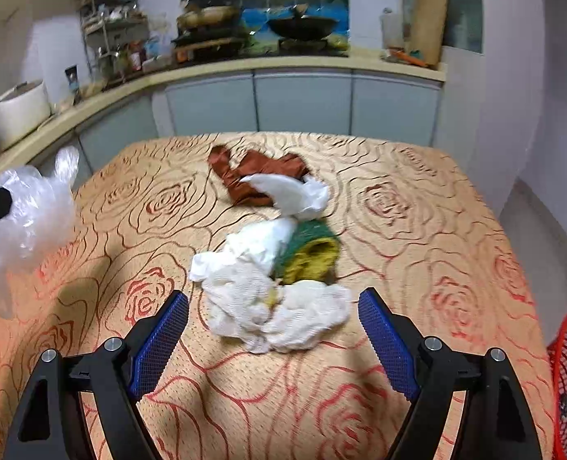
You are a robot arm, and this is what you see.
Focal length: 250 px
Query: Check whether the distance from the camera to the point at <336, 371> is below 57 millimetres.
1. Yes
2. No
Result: 2
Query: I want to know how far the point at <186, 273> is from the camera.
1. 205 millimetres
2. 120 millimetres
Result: 1
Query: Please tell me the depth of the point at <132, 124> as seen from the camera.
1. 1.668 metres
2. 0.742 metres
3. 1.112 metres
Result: 2
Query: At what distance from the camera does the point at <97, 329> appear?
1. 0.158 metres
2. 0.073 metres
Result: 1
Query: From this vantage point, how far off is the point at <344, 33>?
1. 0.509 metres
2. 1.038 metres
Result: 2
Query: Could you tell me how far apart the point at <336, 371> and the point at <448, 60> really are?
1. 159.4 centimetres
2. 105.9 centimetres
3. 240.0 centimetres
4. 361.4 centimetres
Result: 2
